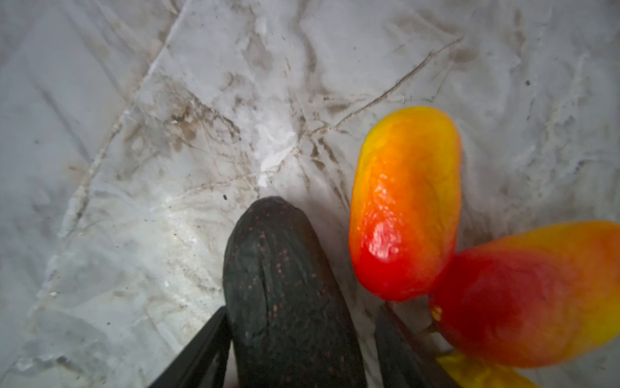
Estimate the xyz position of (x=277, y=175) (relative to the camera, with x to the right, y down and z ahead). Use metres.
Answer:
(-0.019, -0.010, 0.125)

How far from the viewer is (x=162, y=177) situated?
0.409ft

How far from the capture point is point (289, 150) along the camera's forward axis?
126 mm

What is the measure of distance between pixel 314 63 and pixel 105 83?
12.6 cm

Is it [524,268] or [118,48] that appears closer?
[524,268]

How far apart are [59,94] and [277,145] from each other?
0.135 meters

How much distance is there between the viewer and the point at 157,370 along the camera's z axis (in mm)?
117

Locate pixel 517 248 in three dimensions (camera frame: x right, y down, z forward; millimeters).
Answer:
(85, 21, 93)

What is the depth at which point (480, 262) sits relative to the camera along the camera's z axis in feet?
0.300

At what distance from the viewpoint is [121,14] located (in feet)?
0.433

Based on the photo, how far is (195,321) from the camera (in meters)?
0.119

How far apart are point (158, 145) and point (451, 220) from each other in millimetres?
151

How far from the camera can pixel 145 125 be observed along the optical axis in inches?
5.00

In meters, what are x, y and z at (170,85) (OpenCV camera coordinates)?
(-0.083, -0.061, 0.129)

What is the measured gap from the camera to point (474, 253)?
9.7 cm

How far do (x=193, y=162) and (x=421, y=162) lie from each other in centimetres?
11.7

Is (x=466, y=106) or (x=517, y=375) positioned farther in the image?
(x=466, y=106)

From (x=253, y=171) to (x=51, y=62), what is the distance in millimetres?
141

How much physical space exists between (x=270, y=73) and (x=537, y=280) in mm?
150

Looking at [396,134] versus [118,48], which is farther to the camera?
[118,48]

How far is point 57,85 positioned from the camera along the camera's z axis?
0.422ft
